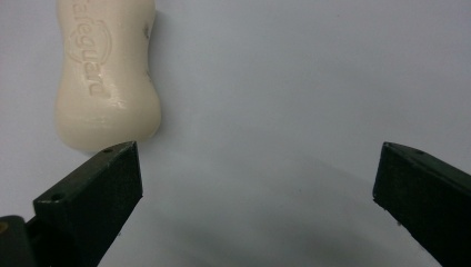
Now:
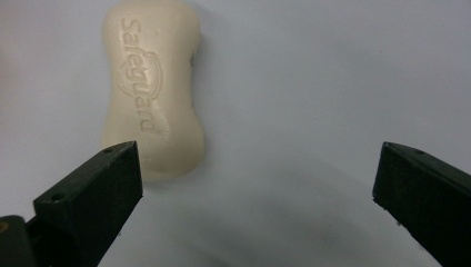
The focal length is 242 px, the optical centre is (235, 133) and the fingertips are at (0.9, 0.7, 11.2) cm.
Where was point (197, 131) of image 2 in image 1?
[152, 97]
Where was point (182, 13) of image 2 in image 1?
out of view
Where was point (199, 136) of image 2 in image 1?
[154, 102]
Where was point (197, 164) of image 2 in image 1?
[153, 129]
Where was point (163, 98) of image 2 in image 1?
[112, 63]
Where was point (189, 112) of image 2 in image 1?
[143, 79]
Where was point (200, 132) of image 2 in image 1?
[155, 98]
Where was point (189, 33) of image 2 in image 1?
[142, 5]
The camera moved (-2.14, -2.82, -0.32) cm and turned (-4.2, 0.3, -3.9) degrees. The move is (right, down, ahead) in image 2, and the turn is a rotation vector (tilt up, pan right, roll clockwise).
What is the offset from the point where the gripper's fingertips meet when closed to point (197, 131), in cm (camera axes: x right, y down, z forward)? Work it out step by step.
Same point in image 1: (152, 97)
Lens distortion: small
With the camera's turn undone = (152, 97) rotated by (4.2, -0.3, 3.9) degrees = (153, 73)
Shift in y = 73 - 131 = -58 px
Pixels from centre = 73 - 133 = -60 px
Depth = (focal length × move down - pixels from centre × move ahead) / shift = (242 × (-2.82) - (-60) × (-0.32)) / (-58) = (-682.44 - 19.2) / (-58) = -701.64 / (-58) = 12.1 cm
Right of the camera = (x - centre x) × depth / focal length = (197 - 235) × 12.1 / 242 = -1.9 cm
Down from the camera = (y - centre y) × depth / focal length = (131 - 133) × 12.1 / 242 = -0.1 cm
Offset = (right, down, depth) - fingertips = (-1.9, -0.1, 12.1) - (0.9, 0.7, 11.2) = (-2.8, -0.8, 0.9) cm
Between the fingers? maybe
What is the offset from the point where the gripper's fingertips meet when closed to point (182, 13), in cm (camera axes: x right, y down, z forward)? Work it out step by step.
Same point in image 1: out of view, so can't triangulate
Depth by eye ≈ 11.9 cm
Right of the camera = (x - centre x) × depth / focal length = (182 - 235) × 11.9 / 242 = -2.6 cm
Down from the camera = (y - centre y) × depth / focal length = (13 - 133) × 11.9 / 242 = -5.9 cm
Offset = (right, down, depth) - fingertips = (-2.6, -5.9, 11.9) - (0.9, 0.7, 11.2) = (-3.5, -6.6, 0.7) cm
Between the fingers? no
